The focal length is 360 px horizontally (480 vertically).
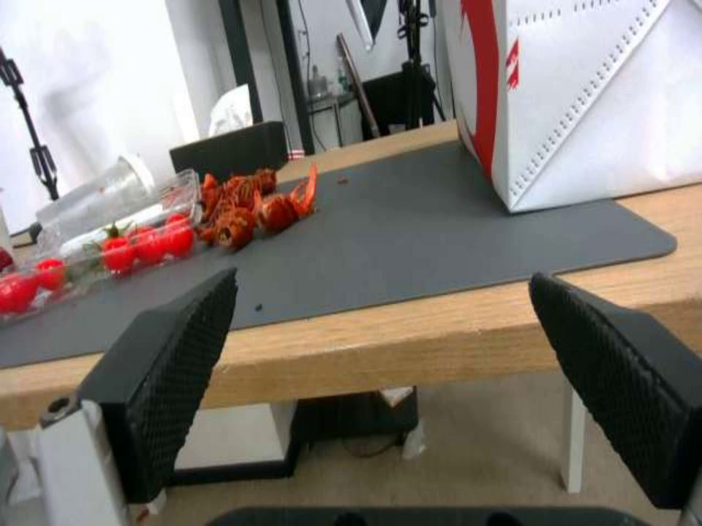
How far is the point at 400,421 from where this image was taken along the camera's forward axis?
113.1cm

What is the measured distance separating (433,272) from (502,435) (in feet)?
3.426

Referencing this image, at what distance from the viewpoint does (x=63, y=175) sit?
93.1cm

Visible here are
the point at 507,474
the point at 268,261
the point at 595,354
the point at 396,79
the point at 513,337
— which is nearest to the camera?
the point at 595,354

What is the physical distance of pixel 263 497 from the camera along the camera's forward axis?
111.7cm

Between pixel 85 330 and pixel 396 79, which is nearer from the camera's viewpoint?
pixel 85 330

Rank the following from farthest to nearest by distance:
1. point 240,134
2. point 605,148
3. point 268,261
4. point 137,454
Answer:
point 240,134
point 268,261
point 605,148
point 137,454

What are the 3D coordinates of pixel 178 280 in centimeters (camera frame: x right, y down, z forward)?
(-16.0, 1.1, 32.2)

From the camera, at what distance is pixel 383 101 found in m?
2.735

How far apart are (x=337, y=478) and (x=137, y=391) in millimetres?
1146

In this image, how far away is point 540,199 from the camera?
255 millimetres

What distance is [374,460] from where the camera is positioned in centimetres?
112.9

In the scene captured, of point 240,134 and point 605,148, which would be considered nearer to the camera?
point 605,148

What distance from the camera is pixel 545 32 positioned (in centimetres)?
22.5

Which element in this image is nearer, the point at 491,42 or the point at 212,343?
the point at 212,343

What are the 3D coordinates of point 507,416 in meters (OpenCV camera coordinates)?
(0.497, 0.368, 1.146)

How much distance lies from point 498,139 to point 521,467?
0.965 m

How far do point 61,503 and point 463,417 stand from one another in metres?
1.253

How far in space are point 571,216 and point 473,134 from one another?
0.122m

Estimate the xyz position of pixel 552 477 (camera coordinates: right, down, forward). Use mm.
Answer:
(544, 437, 966)

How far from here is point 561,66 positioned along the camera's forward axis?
230mm

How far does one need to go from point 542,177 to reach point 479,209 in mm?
51

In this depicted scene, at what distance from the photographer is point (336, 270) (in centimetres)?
26.0
